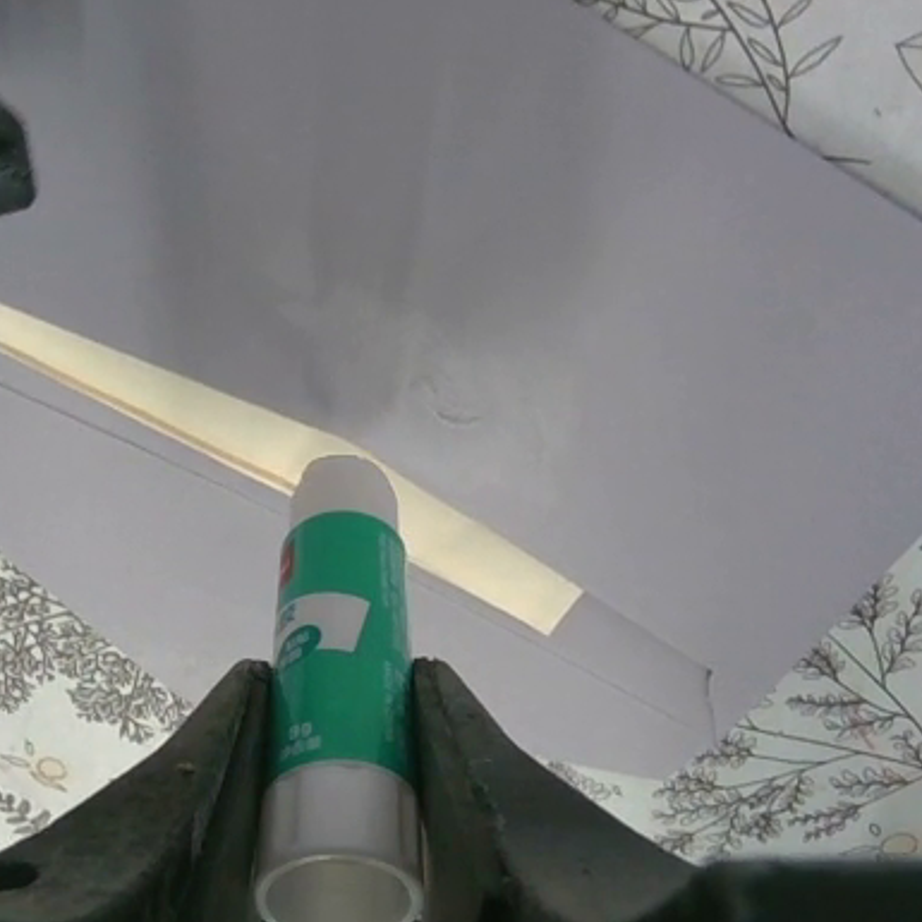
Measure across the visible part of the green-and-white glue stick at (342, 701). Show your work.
Physical size ≈ 1.7 cm
Edges: (274, 701), (408, 701)
Apparent size = 408 - 274 = 134 px
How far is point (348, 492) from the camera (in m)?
0.16
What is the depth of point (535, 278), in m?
0.19
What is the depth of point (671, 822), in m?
0.27
